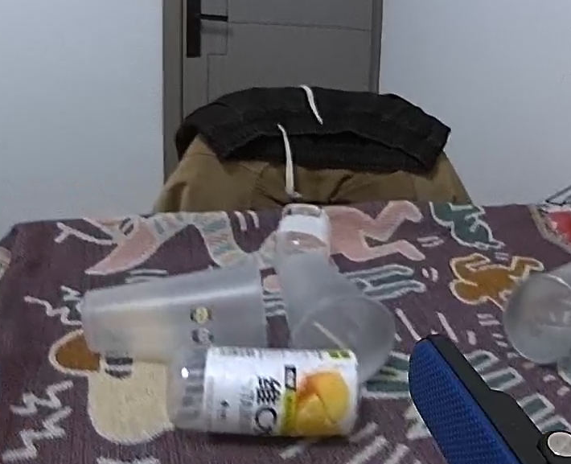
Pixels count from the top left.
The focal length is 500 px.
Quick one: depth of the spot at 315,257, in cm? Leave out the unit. 51.0
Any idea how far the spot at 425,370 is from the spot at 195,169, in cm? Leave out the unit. 73.5
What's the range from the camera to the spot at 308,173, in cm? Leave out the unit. 89.1
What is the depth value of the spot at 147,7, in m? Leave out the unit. 1.594
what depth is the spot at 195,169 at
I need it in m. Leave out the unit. 0.810
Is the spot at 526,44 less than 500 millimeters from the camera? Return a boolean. false
